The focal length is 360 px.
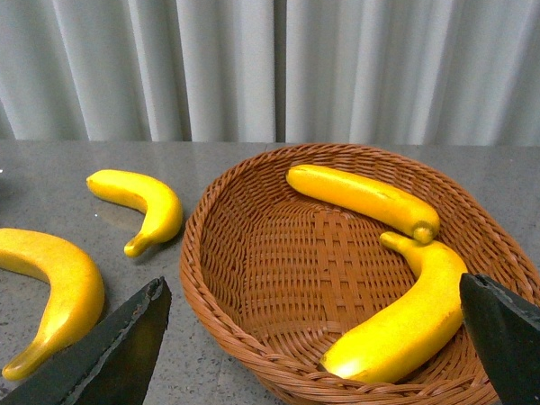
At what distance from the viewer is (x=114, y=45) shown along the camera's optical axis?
603mm

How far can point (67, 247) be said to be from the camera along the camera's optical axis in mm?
323

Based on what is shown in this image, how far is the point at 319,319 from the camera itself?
27.6cm

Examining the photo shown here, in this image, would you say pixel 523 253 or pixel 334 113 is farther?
pixel 334 113

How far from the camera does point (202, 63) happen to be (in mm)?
593

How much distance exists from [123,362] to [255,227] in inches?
11.83

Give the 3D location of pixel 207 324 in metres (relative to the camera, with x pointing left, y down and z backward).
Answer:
(0.036, 0.071, -0.208)

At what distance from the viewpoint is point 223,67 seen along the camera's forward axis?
61.3 centimetres

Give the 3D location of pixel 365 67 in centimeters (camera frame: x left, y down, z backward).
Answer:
(-15.6, -22.0, -58.2)

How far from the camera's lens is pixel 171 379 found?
0.798 feet

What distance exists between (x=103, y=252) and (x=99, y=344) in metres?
0.327

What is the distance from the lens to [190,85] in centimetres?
61.2

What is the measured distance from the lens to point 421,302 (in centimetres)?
23.9

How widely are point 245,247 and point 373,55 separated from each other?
0.402 metres

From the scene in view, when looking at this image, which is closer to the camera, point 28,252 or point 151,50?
point 28,252

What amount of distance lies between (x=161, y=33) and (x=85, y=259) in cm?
42.7

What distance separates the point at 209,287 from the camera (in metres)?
0.252

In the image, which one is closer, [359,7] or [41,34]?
[359,7]

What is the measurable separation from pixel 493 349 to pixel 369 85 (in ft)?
1.872

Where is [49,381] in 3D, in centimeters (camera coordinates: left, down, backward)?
(3.9, 3.2, -6.3)

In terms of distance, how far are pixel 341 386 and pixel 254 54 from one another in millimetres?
530

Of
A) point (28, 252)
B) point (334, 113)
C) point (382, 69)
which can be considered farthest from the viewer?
point (334, 113)

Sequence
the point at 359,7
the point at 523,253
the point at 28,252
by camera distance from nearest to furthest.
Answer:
the point at 523,253, the point at 28,252, the point at 359,7
